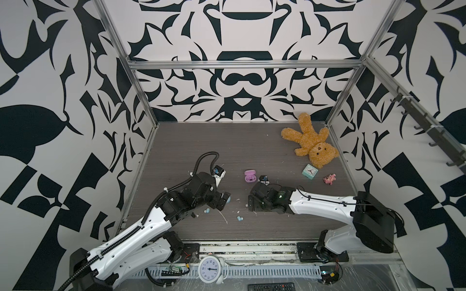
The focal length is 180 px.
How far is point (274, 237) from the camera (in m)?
0.798
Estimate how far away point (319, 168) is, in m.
1.010
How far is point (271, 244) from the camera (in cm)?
78.9
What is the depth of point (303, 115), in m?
1.072
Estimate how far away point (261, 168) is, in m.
1.017
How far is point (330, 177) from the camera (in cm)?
94.7
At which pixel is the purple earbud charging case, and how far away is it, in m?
(250, 174), 0.984 m
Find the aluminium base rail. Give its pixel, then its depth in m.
(261, 252), 0.769 m
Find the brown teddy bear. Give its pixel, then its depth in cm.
(321, 153), 98.3 cm
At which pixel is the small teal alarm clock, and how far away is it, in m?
(310, 171), 0.986 m
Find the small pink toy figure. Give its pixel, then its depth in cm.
(329, 179), 94.8 cm
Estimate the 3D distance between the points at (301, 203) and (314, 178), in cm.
47.4
